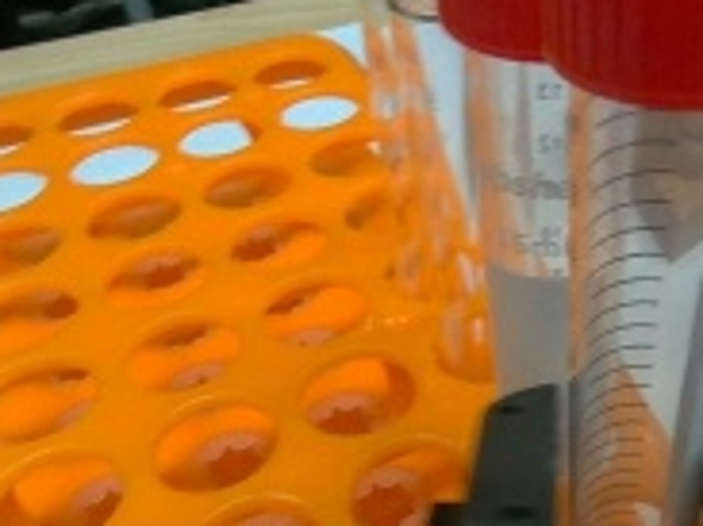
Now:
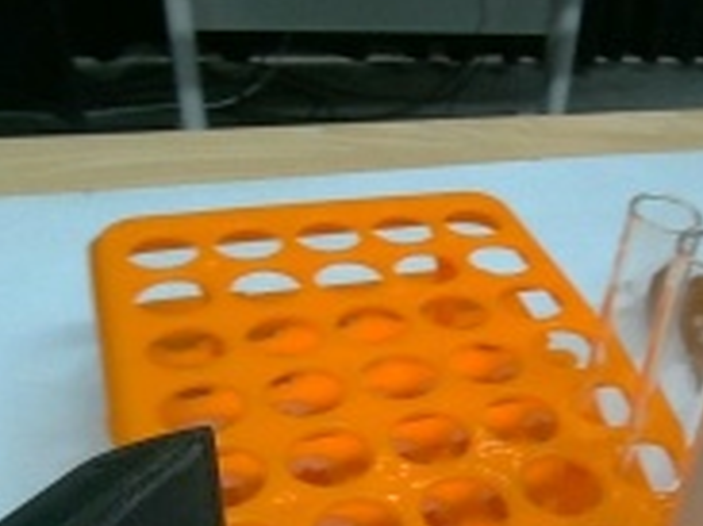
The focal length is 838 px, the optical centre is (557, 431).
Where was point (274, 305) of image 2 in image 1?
[7, 214]
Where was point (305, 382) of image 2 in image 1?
[30, 306]
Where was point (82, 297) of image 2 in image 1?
out of view
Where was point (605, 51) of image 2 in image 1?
out of view
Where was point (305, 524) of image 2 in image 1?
out of view
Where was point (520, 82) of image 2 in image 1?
out of view
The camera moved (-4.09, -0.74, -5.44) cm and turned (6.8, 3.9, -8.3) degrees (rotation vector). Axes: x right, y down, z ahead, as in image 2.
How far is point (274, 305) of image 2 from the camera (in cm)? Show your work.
Same point in image 1: (7, 214)
Lens distortion: small
With the camera's turn undone = (7, 214) rotated by (-6.8, -3.9, 8.3) degrees = (-29, 228)
Parallax in x = -29 - 274 = -303 px
Pixels from centre = -29 - 557 = -586 px
Depth = (focal length × move right - pixels from centre × move ahead) / parallax = (838 × (-4.09) - (-586) × (-5.44)) / (-303) = (-3427.42 - 3187.84) / (-303) = -6615.26 / (-303) = 21.8 cm
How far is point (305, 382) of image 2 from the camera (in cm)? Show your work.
Same point in image 1: (30, 306)
Lens distortion: small
With the camera's turn undone = (30, 306) rotated by (-6.8, -3.9, 8.3) degrees = (-26, 322)
Parallax in x = -26 - 305 = -331 px
Pixels from centre = -26 - 557 = -583 px
Depth = (focal length × move right - pixels from centre × move ahead) / parallax = (838 × (-4.09) - (-583) × (-5.44)) / (-331) = (-3427.42 - 3171.52) / (-331) = -6598.94 / (-331) = 19.9 cm
